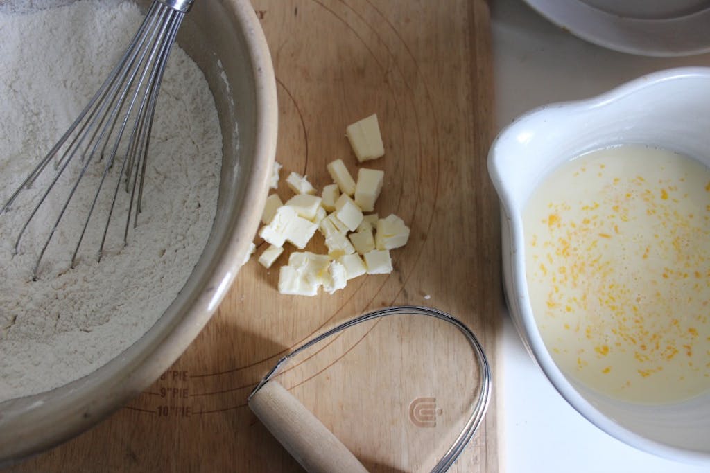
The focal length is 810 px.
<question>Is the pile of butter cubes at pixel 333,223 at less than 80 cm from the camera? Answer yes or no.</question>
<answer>yes</answer>
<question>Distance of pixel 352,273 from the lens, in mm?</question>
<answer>Pixel 352,273 sits about 488 mm away.</answer>
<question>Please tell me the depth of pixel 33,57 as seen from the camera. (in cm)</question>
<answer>The camera is 47.8 cm from pixel 33,57.</answer>
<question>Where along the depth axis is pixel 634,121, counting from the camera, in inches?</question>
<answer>Pixel 634,121 sits about 19.5 in away.</answer>
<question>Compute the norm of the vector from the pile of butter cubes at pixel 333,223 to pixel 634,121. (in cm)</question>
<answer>~19.3 cm</answer>
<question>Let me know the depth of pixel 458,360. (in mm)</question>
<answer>That's 490 mm.</answer>
